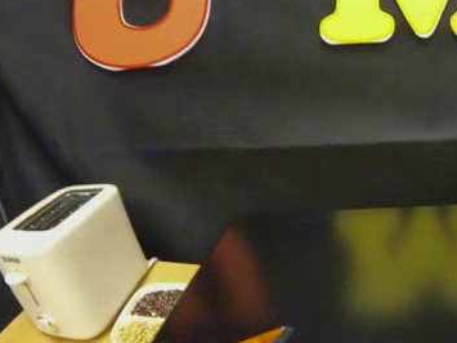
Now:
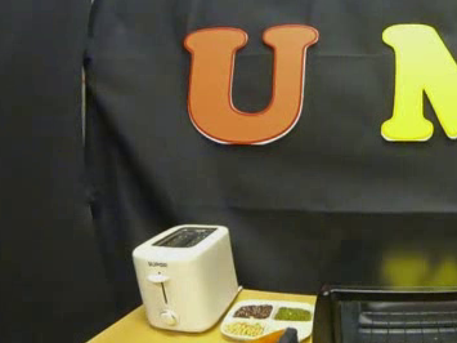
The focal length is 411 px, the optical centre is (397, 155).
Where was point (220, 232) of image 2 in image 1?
[105, 195]
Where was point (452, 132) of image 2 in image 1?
[422, 28]
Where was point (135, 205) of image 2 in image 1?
[35, 163]
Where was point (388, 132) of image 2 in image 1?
[330, 32]
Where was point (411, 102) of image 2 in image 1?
out of view
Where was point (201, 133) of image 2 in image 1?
[89, 61]
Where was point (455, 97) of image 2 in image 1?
out of view
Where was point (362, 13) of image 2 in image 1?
out of view
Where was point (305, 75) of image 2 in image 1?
out of view
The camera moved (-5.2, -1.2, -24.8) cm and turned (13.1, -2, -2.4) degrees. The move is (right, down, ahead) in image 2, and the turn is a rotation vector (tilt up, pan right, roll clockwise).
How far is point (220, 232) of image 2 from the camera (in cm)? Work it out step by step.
Match in image 1: (105, 195)
Lens distortion: too large to triangulate
Estimated depth ~ 64.7 cm
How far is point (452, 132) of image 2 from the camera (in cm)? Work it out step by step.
Match in image 1: (422, 28)
Lens distortion: too large to triangulate
Estimated depth ~ 82.9 cm
